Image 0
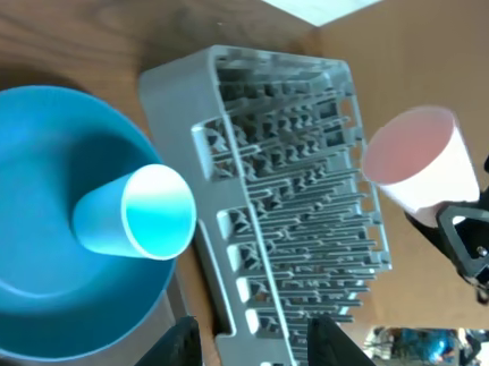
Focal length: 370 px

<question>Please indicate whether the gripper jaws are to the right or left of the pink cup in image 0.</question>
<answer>left</answer>
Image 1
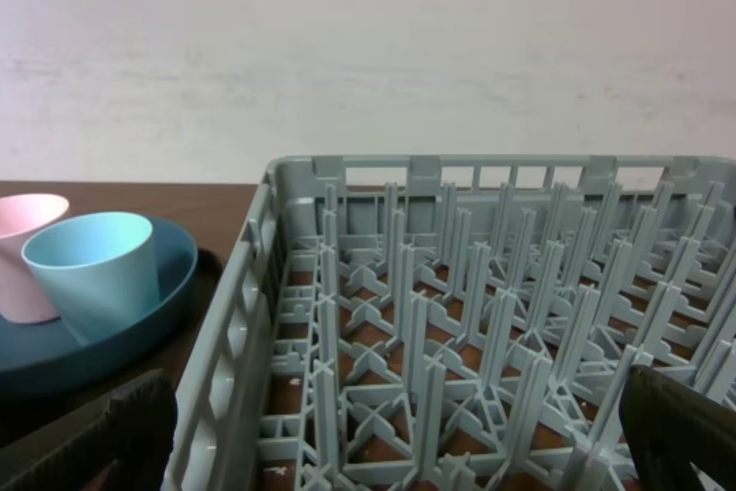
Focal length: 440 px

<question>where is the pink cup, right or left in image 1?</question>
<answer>left</answer>
